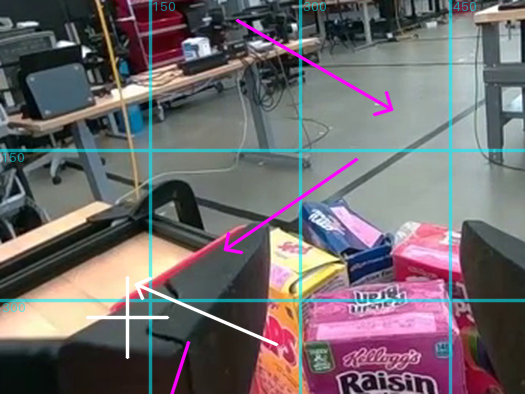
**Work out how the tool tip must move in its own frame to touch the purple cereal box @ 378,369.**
In gripper coordinates, the offset from the fingertips to the purple cereal box @ 378,369 is 1.8 cm to the right, 11.5 cm down and 8.0 cm forward.

